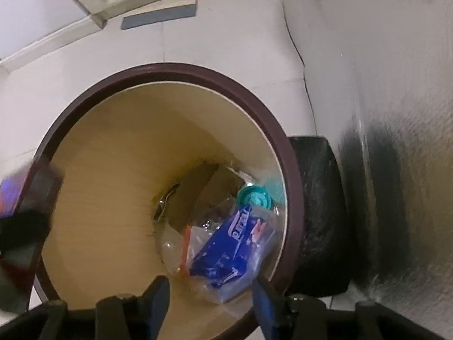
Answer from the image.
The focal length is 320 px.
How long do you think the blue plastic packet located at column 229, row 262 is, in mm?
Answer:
129 mm
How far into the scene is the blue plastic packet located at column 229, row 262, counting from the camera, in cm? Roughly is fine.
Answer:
39 cm
